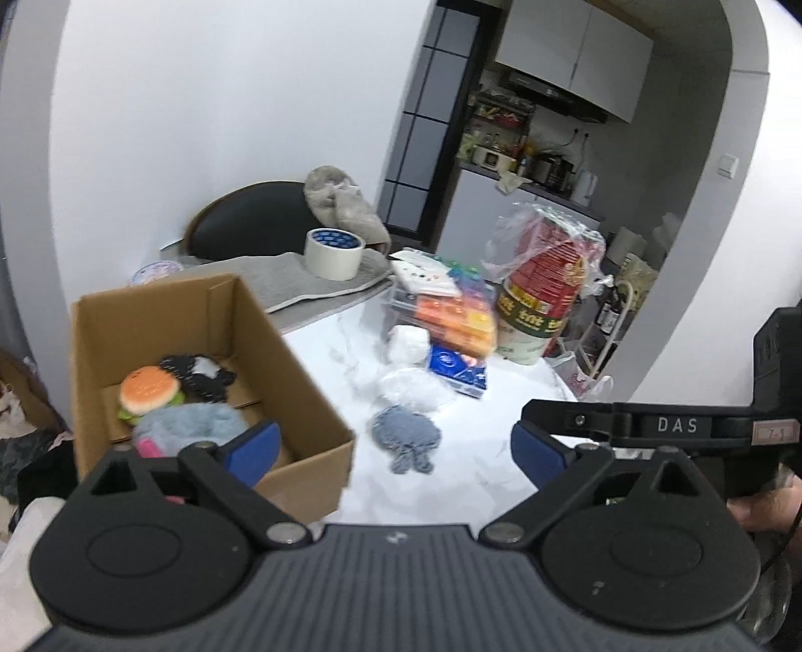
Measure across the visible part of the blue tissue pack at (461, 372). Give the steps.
Actual span ≈ 6.8 cm
Edges: (430, 361), (486, 381)
Span in the image = √((486 − 430)² + (381 − 361)²) = 59 px
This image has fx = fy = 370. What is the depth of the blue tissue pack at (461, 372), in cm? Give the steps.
Depth = focal length × actual span / span in the image = 370 × 6.8 / 59 = 42.6 cm
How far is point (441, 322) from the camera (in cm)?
43.3
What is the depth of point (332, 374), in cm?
38.7
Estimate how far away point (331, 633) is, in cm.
3.8
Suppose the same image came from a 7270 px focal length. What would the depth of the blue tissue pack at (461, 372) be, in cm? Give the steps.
Depth = focal length × actual span / span in the image = 7270 × 6.8 / 59 = 837.9 cm
